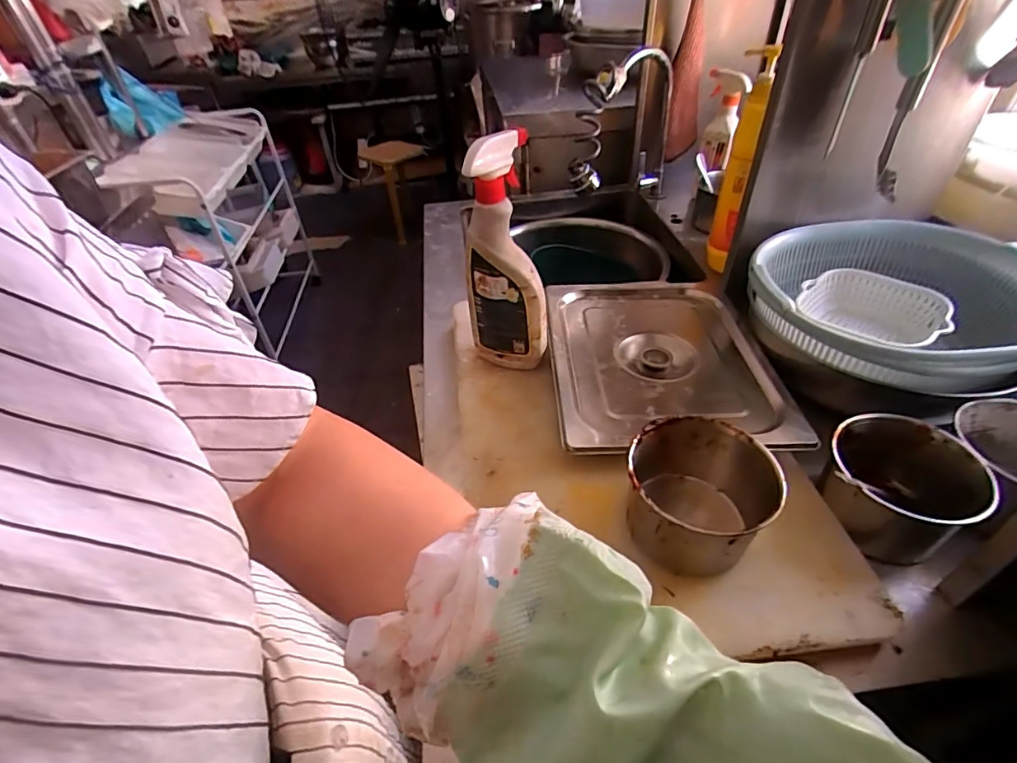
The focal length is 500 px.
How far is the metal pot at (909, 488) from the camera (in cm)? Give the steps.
Edge pixels: (819, 488), (1000, 488)
Actual span ≈ 17.1 cm
Span in the image = 1000 − 819 = 181 px
Distance = focal length × actual span ÷ span in the image = 500 × 17.1 ÷ 181 = 47.2 cm
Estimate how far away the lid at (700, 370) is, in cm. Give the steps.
Edge pixels: (560, 436), (814, 431)
Actual span ≈ 32.0 cm
Span in the image = √((814 − 560)² + (436 − 431)²) = 254 px
Distance = focal length × actual span ÷ span in the image = 500 × 32.0 ÷ 254 = 63.0 cm
